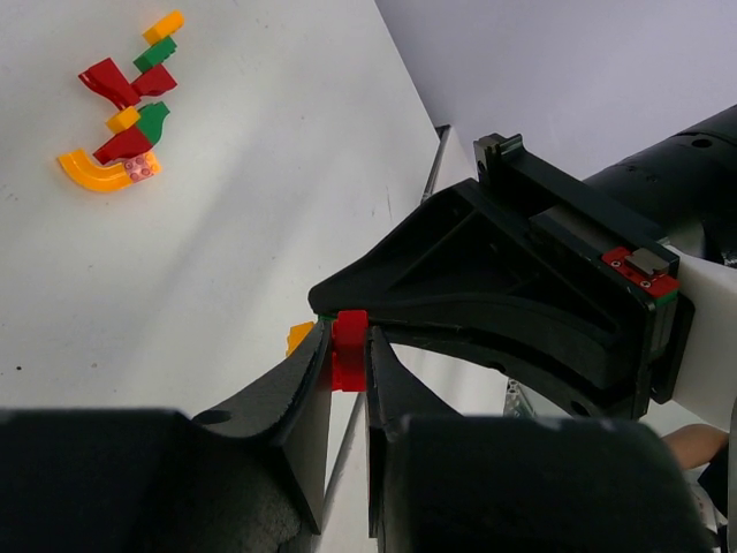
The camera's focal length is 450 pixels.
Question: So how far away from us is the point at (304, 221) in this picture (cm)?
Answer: Around 47.7 centimeters

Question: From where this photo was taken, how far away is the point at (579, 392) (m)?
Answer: Around 0.142 meters

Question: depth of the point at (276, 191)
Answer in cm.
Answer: Around 44.5 centimeters

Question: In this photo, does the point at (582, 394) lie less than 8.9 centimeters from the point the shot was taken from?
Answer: No

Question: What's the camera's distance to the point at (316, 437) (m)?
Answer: Around 0.101 meters

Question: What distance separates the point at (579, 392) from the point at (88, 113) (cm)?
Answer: Around 33.3 centimeters

